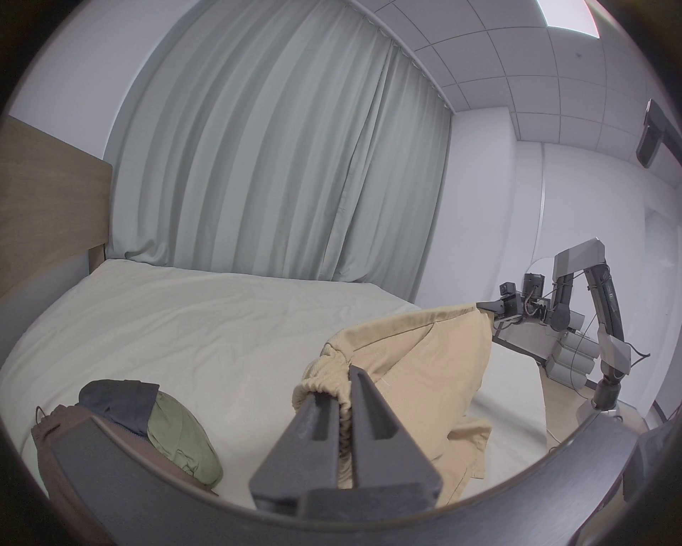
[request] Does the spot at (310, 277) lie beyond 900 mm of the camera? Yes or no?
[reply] yes
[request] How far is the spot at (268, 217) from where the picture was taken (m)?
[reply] Roughly 1.061 m from the viewpoint.
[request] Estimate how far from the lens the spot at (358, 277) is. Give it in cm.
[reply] 160.4 cm from the camera.
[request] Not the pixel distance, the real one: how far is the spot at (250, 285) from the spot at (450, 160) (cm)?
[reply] 261.5 cm or so.
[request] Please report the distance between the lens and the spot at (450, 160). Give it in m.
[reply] Around 1.917 m.
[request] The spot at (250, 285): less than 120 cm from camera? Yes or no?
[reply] yes
